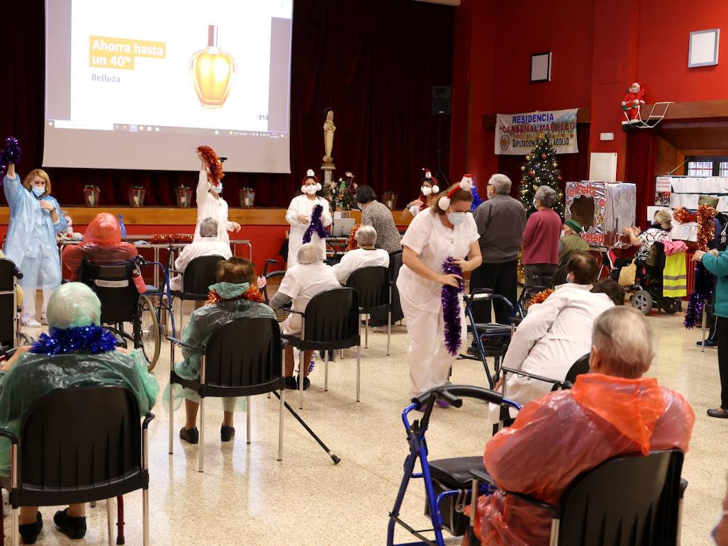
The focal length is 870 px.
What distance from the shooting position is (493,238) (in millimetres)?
7125

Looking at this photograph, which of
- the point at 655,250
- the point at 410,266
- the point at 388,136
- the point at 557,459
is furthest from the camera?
the point at 388,136

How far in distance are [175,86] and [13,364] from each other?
28.4ft

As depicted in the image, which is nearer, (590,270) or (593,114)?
(590,270)

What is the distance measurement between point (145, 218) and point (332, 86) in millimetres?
4138

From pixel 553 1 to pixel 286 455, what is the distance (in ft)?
32.8

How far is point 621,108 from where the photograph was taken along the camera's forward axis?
11461 millimetres

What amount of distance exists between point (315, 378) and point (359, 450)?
1712 mm

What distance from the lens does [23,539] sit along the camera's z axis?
344 centimetres

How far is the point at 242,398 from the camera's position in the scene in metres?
4.93

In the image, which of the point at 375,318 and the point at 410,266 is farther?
the point at 375,318

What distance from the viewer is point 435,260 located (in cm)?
530

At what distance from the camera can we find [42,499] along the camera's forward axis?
2827 millimetres

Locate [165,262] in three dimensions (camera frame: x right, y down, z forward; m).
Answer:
(-2.56, -0.13, 11.22)

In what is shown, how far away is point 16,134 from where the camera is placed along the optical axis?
11.1 m

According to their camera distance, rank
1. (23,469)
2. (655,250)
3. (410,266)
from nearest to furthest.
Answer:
(23,469), (410,266), (655,250)

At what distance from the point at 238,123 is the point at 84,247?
6075mm

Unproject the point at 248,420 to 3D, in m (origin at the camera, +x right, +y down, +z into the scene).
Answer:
(-0.63, 0.81, 4.76)

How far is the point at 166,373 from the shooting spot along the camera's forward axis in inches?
248

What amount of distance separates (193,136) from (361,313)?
5.62m

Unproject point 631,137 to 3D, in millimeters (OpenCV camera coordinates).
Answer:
(3487, -1758, 11353)

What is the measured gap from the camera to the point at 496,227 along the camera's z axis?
280 inches

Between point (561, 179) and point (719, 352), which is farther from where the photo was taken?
point (561, 179)
